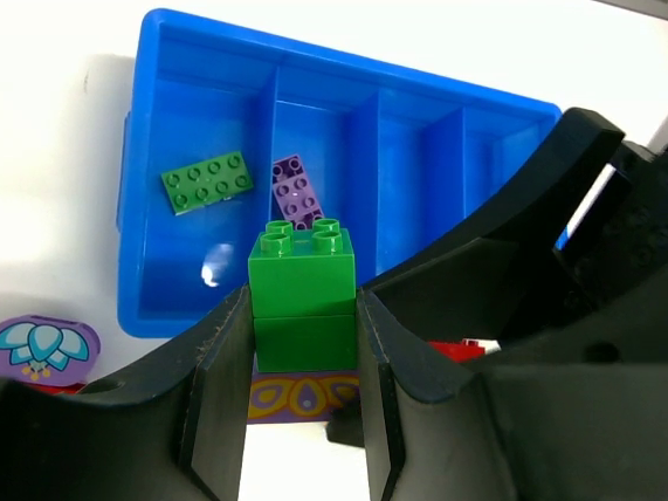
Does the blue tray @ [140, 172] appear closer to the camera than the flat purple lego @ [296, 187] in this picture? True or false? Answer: true
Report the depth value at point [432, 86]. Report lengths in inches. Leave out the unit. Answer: 13.7
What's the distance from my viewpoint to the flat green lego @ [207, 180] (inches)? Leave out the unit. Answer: 13.6
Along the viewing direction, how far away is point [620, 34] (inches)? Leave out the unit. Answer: 22.8
